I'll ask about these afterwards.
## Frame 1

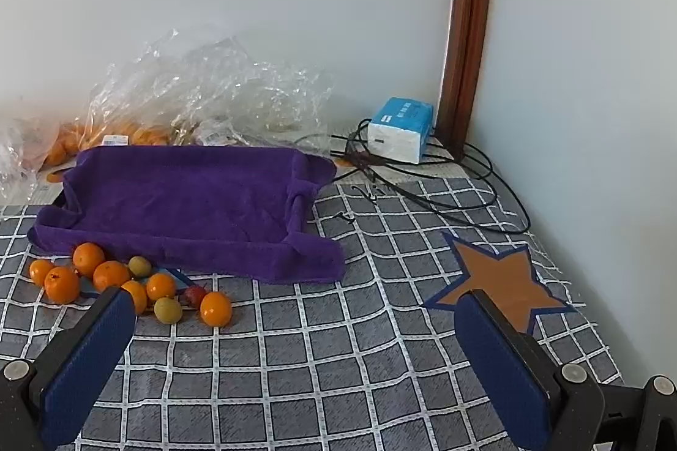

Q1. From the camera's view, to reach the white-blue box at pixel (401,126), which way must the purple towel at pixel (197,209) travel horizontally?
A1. right

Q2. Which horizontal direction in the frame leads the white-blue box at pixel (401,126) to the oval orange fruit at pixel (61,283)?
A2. left

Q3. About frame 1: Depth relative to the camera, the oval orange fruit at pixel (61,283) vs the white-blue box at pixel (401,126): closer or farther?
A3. closer

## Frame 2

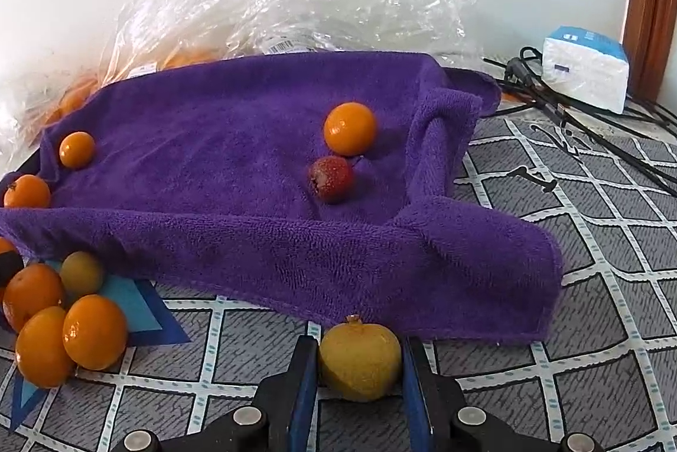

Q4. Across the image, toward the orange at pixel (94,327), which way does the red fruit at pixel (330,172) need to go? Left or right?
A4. left

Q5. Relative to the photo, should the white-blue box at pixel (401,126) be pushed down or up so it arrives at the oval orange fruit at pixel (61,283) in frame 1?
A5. down

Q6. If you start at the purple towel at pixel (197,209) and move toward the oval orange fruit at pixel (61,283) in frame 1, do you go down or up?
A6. down

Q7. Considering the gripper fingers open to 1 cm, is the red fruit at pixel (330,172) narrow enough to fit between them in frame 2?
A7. no

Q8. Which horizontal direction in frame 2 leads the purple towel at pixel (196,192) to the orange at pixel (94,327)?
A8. left

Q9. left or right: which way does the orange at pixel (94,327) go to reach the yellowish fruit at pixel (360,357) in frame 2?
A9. right

